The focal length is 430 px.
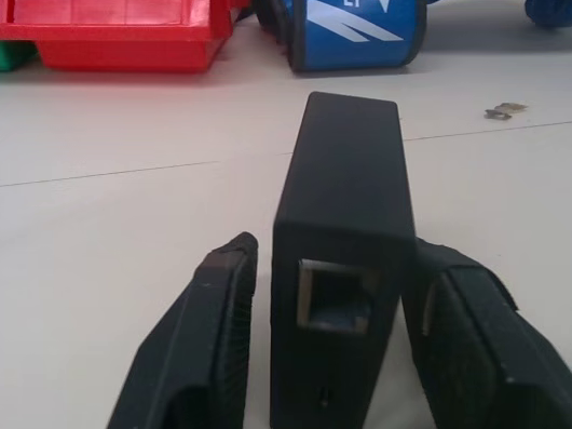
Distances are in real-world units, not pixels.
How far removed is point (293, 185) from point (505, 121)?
0.562 feet

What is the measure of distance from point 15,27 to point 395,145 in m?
0.24

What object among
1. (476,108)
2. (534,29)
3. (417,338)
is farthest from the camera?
(534,29)

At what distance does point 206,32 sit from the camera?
22.8 centimetres

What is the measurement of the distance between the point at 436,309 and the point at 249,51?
10.23 inches

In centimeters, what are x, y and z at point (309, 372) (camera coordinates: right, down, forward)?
(0.5, 3.2, 8.7)

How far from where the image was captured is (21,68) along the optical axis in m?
0.28

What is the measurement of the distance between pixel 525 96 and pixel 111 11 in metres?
0.23

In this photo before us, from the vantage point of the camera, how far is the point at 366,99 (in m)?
0.12

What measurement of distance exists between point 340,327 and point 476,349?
0.03 meters

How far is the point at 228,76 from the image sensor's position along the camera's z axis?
0.861 ft

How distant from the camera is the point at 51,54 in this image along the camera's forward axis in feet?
0.85

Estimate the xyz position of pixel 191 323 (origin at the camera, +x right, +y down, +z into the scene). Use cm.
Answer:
(-1.5, 1.7, 6.7)

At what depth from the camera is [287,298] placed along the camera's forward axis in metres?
0.08

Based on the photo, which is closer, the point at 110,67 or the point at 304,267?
the point at 304,267

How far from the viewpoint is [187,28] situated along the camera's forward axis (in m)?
0.23

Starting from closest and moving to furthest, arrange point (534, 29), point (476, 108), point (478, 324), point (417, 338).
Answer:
point (478, 324) < point (417, 338) < point (476, 108) < point (534, 29)

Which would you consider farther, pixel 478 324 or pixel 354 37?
pixel 354 37

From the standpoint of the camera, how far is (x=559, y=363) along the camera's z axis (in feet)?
0.20

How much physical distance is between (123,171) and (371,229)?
0.14 metres

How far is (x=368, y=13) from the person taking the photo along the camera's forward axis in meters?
0.24

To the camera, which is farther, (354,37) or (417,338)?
(354,37)

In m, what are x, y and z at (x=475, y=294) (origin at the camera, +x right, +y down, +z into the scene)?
(0.032, 0.014, 0.071)
